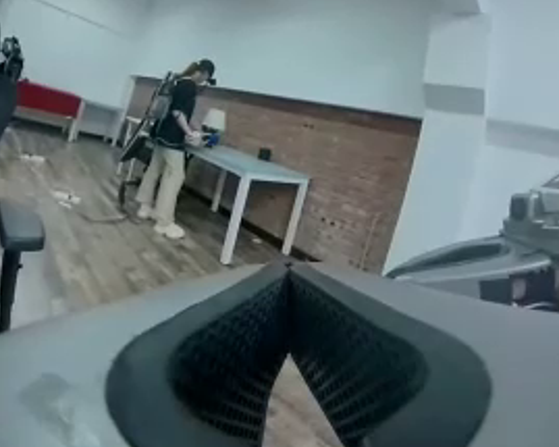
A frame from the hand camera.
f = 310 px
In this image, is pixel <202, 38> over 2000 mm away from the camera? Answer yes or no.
yes
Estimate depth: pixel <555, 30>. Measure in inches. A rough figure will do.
53 in or so.
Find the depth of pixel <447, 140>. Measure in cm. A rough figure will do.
Pixel <447, 140> sits about 191 cm away.
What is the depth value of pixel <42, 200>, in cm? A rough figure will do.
Maybe 232 cm.
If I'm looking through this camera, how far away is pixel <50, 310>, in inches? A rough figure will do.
Roughly 53 in.
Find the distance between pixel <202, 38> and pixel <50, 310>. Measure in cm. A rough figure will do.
Roughly 384 cm in a straight line.
